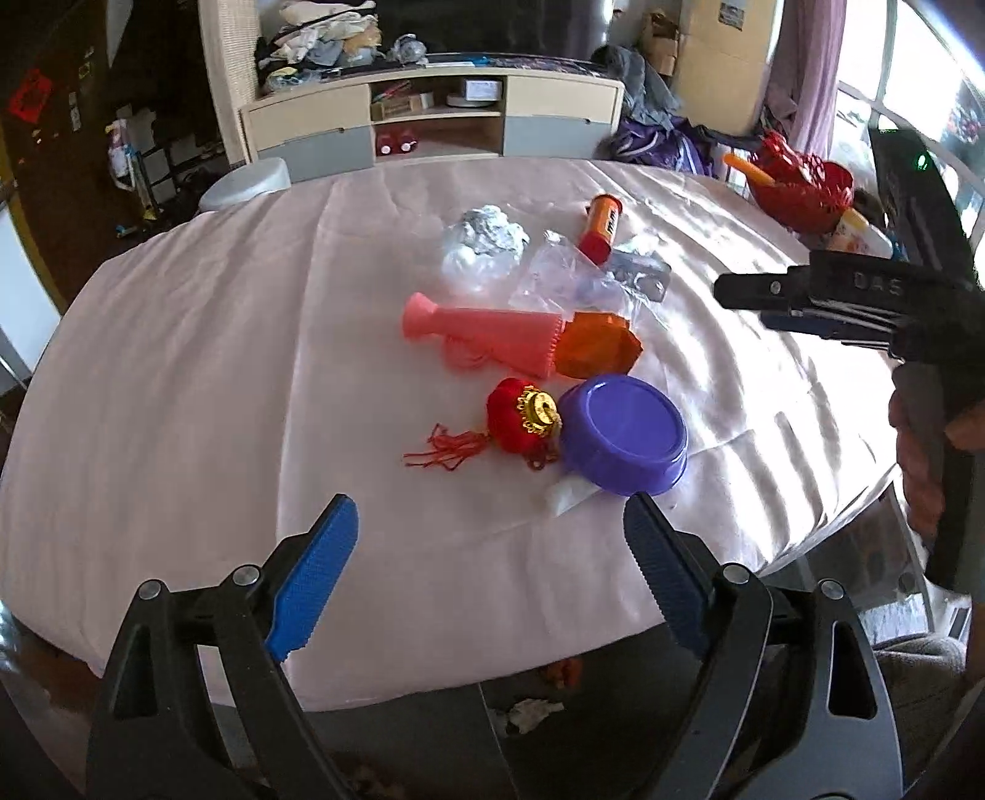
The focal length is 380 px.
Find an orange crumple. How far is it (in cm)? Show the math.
Position in the image: (594, 344)
Edge pixels: (598, 312), (598, 375)
Apparent span = 375 − 312 = 63 px
True span ≈ 3.4 cm
Depth = focal length × true span / apparent span = 380 × 3.4 / 63 = 20.5 cm
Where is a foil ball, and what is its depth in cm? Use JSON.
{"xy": [489, 237], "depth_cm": 25.0}
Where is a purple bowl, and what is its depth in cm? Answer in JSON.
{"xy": [622, 434], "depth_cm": 16.9}
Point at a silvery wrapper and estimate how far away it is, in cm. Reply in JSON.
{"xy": [640, 274], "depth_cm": 25.6}
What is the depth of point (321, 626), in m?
0.129
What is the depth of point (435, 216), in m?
0.328
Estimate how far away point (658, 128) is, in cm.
124.0
